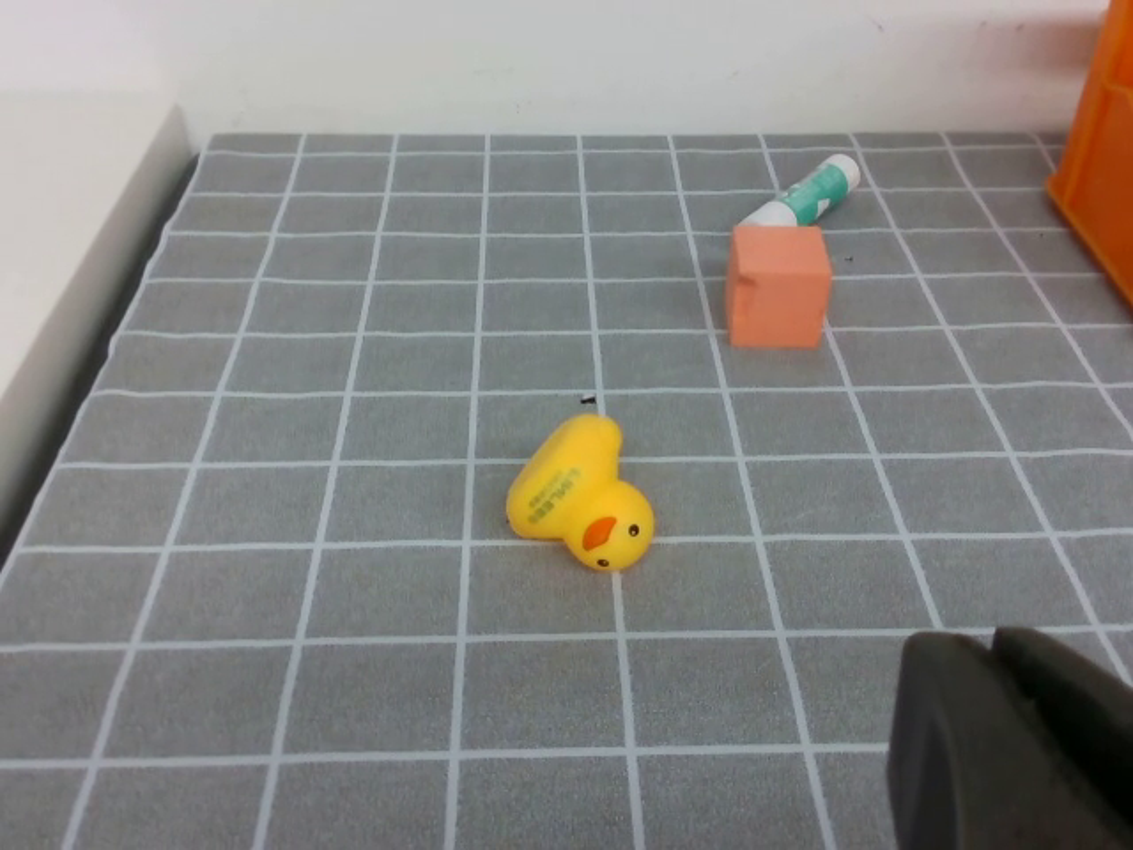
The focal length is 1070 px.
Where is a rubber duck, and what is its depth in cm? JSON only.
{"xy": [579, 502], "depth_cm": 33.3}
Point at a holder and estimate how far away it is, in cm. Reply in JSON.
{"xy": [1107, 149], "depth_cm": 48.2}
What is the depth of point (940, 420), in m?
0.41
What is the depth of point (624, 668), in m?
0.32
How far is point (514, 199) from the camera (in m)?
0.54
